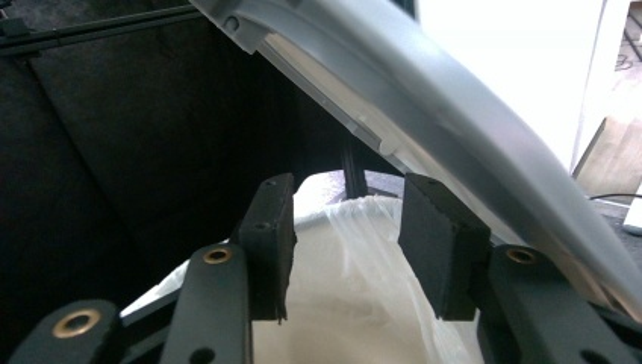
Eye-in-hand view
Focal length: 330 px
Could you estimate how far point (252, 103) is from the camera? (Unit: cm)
134.9 centimeters.
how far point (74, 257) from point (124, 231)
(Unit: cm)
15.5 centimeters.
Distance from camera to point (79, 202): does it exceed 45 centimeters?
Yes.
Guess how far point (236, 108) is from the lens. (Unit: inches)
51.5 inches.
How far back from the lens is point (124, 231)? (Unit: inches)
44.3 inches.
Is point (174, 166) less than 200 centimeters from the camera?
Yes.
